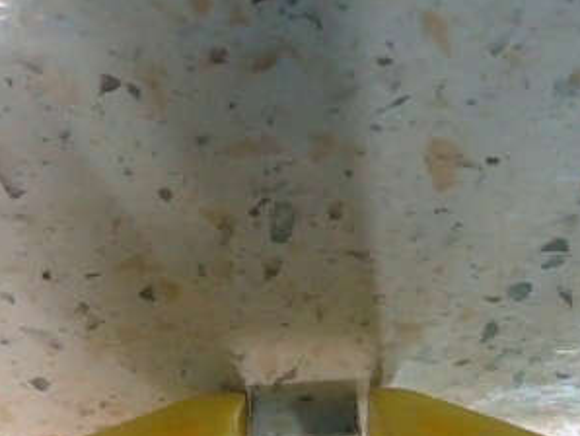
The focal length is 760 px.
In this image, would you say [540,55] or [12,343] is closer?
[540,55]

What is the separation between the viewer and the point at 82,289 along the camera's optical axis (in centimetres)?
8.0

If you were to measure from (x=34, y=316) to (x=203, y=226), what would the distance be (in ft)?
0.074

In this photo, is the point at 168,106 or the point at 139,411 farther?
the point at 139,411

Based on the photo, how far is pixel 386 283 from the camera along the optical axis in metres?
0.081

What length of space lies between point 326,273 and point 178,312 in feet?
0.054

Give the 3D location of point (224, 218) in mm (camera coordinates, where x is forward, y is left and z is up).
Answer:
(75, 6, 0)

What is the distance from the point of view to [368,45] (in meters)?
0.062

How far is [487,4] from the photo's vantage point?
60mm

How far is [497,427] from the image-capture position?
0.261 ft

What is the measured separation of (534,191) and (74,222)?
44mm

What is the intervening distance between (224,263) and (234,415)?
18 millimetres

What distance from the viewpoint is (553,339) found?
0.087 m

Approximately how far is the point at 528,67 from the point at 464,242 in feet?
0.067

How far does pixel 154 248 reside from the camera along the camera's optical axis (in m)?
0.077

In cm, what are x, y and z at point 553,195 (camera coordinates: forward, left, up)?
(7.3, -2.5, 0.2)

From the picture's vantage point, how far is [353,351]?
0.088 m

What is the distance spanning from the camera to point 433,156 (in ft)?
0.230

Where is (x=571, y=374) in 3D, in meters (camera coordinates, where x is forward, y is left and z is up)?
(0.091, -0.033, -0.018)

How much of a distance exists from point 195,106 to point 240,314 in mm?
27

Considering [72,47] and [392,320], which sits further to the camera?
[392,320]
